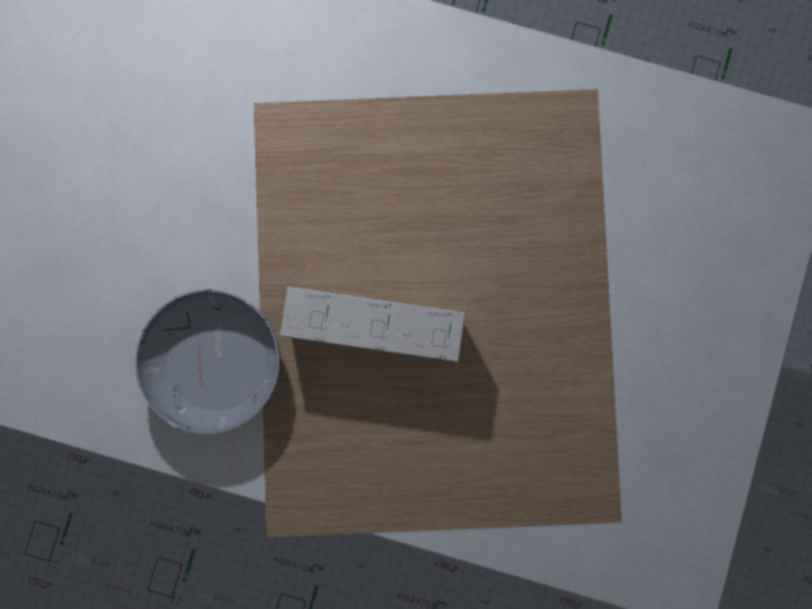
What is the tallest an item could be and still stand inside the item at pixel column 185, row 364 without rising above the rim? 0.034 m
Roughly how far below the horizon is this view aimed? 87 deg
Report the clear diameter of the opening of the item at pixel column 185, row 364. 0.125 m
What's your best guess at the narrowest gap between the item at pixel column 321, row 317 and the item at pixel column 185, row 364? 0.008 m
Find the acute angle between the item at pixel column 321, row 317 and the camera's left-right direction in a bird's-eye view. 8 deg
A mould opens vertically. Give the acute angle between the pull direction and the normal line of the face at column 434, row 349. 0 deg
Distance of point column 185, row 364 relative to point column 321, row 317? 0.150 m
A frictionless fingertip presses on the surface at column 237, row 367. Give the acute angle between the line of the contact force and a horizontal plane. 90 deg
